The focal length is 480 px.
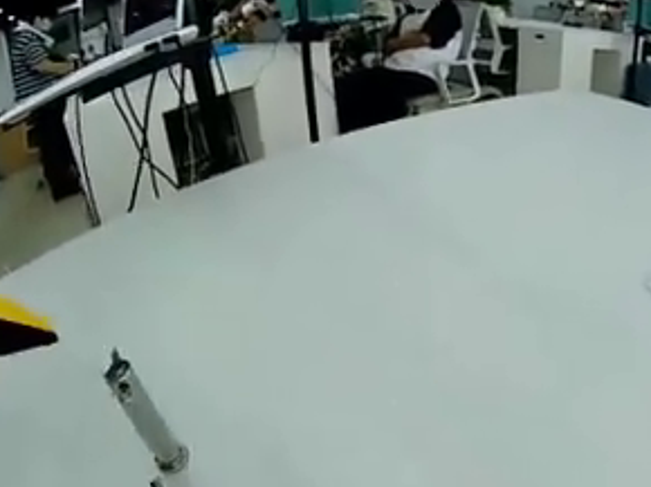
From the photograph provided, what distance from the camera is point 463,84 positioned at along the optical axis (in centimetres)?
232.8

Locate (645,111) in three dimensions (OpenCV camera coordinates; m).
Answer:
(0.563, -0.272, 0.705)

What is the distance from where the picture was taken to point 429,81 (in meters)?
2.22

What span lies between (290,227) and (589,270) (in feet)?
0.79

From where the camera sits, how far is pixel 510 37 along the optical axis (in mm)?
3107

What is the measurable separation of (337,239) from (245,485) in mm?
221

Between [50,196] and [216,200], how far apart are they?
340.3 centimetres

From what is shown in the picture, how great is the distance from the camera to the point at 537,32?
9.276ft

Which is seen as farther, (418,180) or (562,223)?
(418,180)

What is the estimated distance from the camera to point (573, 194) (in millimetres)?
407

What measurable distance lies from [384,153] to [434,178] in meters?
0.10

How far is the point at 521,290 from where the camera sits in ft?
0.94

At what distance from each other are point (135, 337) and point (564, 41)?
10.690 feet

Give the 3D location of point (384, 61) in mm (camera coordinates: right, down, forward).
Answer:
(265, -910, 2230)

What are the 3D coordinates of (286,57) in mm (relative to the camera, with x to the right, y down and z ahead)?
(-180, -781, 1880)

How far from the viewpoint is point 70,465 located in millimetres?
211

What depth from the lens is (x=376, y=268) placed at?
1.090ft

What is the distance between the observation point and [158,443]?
19.5 centimetres

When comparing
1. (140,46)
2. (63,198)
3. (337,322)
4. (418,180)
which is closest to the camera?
(337,322)

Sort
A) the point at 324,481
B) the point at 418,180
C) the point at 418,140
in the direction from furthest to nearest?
the point at 418,140 → the point at 418,180 → the point at 324,481

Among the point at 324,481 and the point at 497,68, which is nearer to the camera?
the point at 324,481

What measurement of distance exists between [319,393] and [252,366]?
0.05 metres
